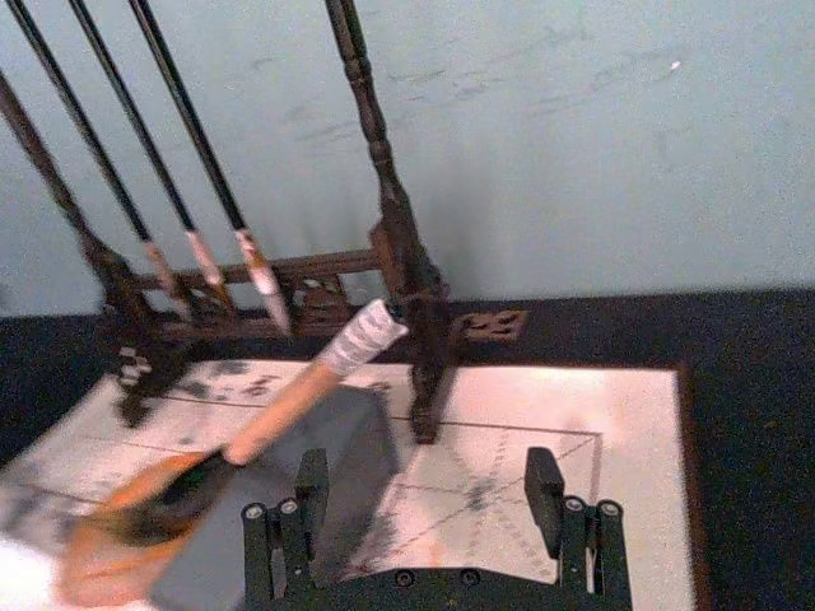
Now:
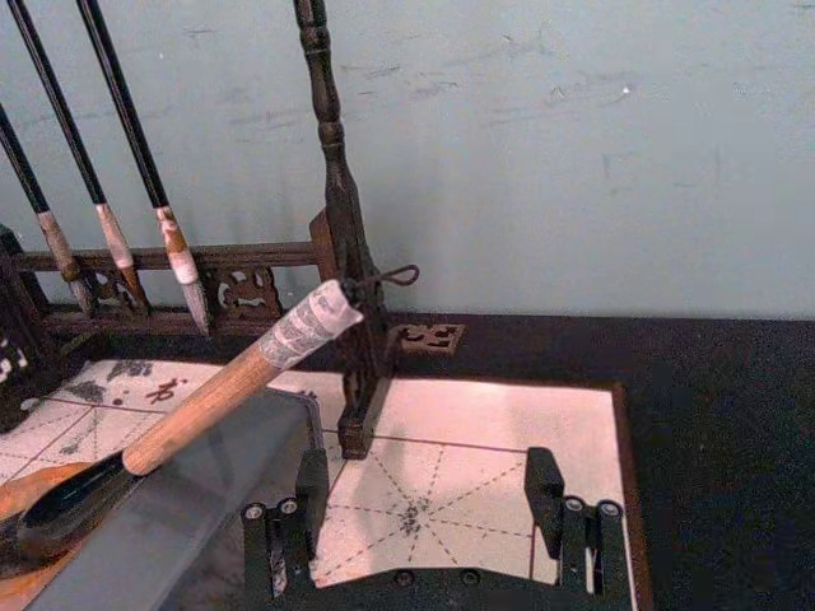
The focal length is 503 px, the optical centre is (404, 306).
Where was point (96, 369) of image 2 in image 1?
[200, 370]
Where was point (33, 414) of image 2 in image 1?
[155, 411]
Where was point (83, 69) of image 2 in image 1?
[167, 107]
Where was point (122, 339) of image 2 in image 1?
[220, 343]
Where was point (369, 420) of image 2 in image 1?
[437, 408]
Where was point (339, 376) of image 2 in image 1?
[409, 367]
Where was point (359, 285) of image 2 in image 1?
[403, 302]
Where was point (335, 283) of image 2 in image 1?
[381, 302]
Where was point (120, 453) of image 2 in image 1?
[222, 447]
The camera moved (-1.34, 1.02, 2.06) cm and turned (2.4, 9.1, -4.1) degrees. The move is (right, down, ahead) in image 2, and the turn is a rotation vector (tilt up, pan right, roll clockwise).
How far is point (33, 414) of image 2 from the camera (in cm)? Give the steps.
Match in image 1: (155, 411)
Lens distortion: small
With the camera's turn undone = (155, 411) rotated by (-2.4, -9.1, 4.1) degrees = (34, 422)
Disparity in y = 422 - 414 = 8 px, too small to triangulate
Depth by eye: about 34.8 cm
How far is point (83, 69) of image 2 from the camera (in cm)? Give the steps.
Match in image 1: (167, 107)
Lens distortion: small
With the camera's turn undone = (167, 107) rotated by (-2.4, -9.1, 4.1) degrees = (82, 94)
Disparity in y = 94 - 69 = 25 px
Pixels from centre = 94 - 306 = -212 px
Depth = (focal length * move down - pixels from centre * move ahead) / disparity = (503 * 1.02 - (-212) * 2.06) / 25 = (513.06 - (-436.72)) / 25 = 949.78 / 25 = 38.0 cm
